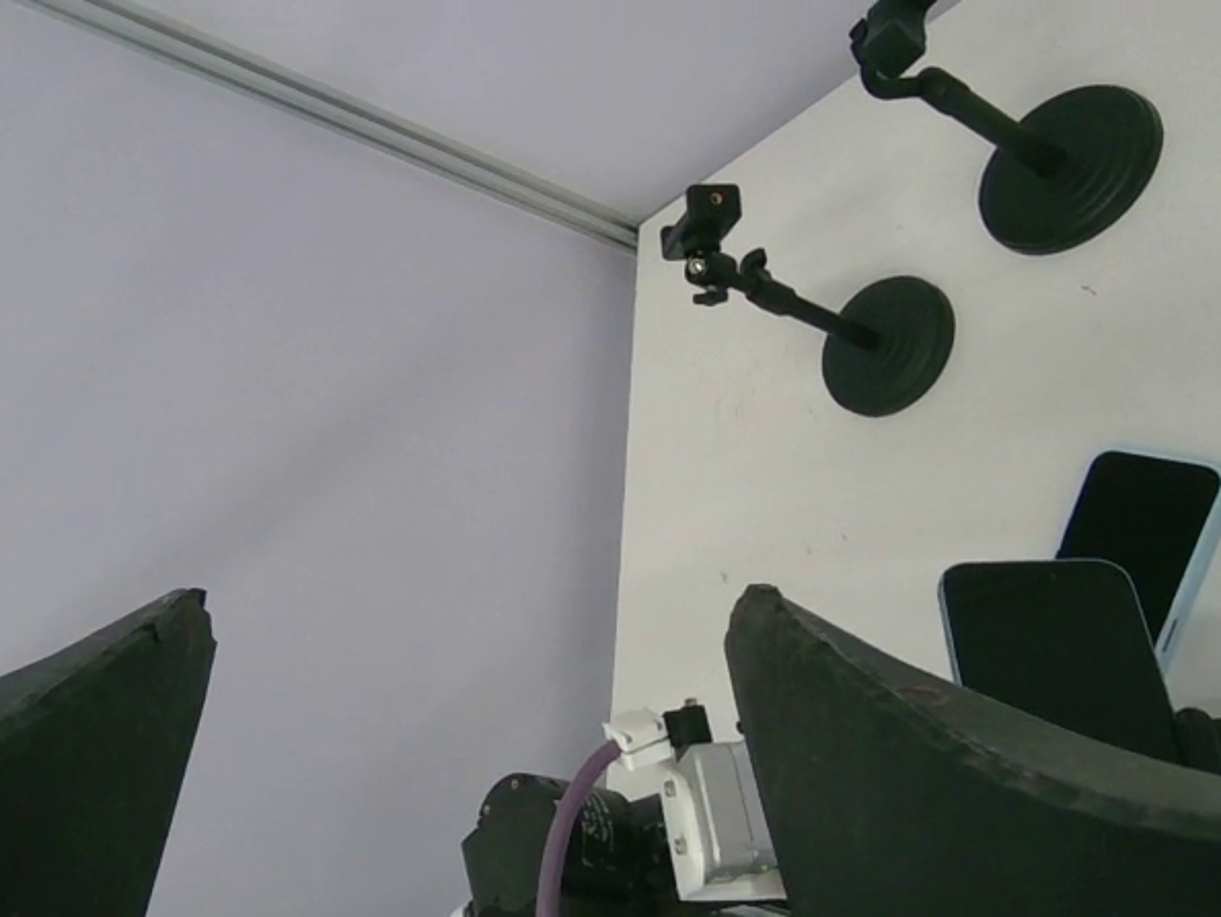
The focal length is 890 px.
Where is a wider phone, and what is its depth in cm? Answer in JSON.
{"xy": [1154, 504], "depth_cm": 50.5}
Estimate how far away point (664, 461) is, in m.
0.930
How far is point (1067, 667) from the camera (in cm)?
34.8
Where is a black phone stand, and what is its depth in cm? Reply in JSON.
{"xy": [893, 329], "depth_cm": 69.3}
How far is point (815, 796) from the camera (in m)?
0.113
